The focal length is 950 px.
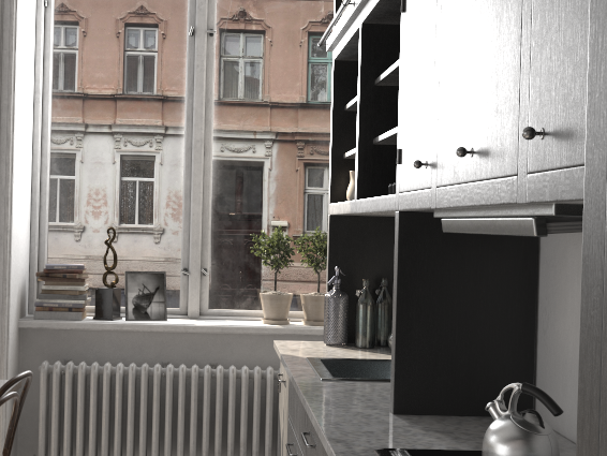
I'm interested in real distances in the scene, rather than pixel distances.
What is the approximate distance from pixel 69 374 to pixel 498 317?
263 cm

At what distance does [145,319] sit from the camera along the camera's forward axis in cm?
495

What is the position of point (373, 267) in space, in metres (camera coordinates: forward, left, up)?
(4.35, -0.32, -0.18)

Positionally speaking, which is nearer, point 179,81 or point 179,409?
point 179,409

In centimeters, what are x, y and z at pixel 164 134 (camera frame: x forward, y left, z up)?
(514, 76, 51)

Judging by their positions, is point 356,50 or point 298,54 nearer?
point 356,50

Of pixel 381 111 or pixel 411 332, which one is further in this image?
pixel 381 111

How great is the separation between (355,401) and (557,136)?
1.57 metres

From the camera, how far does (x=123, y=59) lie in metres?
5.12

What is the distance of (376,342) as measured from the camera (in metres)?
4.26

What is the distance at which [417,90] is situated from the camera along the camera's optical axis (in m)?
2.53

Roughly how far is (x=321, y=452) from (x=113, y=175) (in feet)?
9.10

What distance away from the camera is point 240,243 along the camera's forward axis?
5187mm

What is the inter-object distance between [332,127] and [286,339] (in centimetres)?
124

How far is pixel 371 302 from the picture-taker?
13.7 feet

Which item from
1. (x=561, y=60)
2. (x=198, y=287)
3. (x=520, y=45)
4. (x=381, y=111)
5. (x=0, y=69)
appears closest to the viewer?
(x=561, y=60)

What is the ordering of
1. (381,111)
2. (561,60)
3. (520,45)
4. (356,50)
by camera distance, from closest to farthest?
(561,60) < (520,45) < (381,111) < (356,50)

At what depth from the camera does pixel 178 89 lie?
5.15 metres

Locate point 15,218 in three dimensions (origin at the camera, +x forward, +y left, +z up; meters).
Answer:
(4.64, 1.43, 0.05)

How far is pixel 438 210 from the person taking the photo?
238 cm

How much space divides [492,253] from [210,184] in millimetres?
2626

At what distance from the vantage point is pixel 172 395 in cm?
475

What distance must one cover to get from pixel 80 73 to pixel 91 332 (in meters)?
1.40
